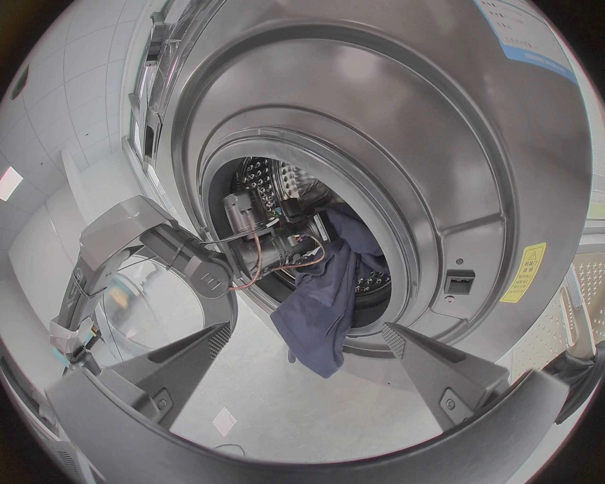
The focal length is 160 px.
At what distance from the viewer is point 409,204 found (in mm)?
88

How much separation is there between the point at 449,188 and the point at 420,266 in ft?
0.198

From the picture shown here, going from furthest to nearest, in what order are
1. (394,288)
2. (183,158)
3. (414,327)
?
1. (183,158)
2. (414,327)
3. (394,288)

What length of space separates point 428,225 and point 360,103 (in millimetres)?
81

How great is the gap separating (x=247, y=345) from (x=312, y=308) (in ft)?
2.019

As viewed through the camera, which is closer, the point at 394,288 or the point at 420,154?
the point at 420,154

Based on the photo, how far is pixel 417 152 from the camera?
68mm

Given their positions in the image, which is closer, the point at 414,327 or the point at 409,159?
the point at 409,159

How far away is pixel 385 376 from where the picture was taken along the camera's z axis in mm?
293

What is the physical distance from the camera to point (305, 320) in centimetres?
22.6

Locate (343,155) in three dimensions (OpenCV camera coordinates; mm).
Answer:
(24, -52, 91)

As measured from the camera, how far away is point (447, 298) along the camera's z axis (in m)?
0.105

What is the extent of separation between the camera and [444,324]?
12.1cm

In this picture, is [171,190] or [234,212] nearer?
[234,212]

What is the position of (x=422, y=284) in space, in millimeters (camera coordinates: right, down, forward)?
(95, 34, 112)

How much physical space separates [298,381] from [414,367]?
0.563m

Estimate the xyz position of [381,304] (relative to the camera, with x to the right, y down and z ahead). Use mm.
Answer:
(113, 92, 218)

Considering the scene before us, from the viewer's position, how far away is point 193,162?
18.2cm

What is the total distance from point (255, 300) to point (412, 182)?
40.7 centimetres

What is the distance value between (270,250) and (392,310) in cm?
16.0

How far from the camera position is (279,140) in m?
0.101

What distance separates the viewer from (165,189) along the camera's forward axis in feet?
0.967

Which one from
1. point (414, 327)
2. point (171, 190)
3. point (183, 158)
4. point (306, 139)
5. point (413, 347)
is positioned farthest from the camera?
point (171, 190)
